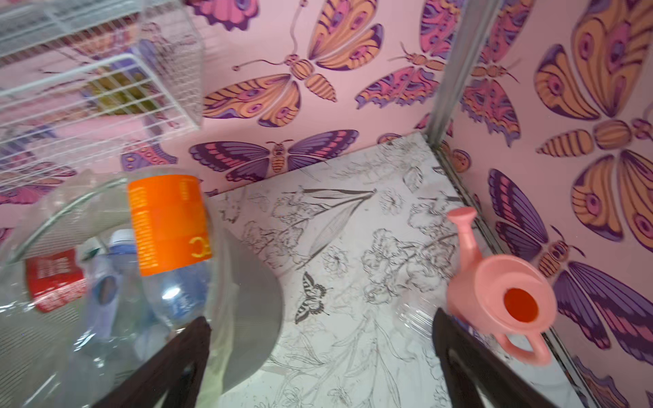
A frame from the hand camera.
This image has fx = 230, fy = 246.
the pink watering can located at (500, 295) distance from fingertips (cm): 33
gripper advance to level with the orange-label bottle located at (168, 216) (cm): 11
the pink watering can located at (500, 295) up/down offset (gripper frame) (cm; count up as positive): -16
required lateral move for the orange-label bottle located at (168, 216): left
